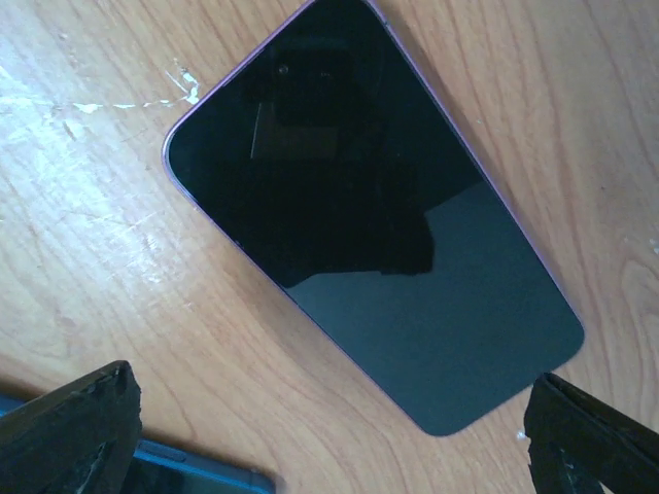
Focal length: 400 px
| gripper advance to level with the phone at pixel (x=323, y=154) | 42 mm |
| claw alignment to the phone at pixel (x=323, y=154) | 4 mm to the left / 43 mm up |
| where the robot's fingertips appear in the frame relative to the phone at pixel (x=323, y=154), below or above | below |
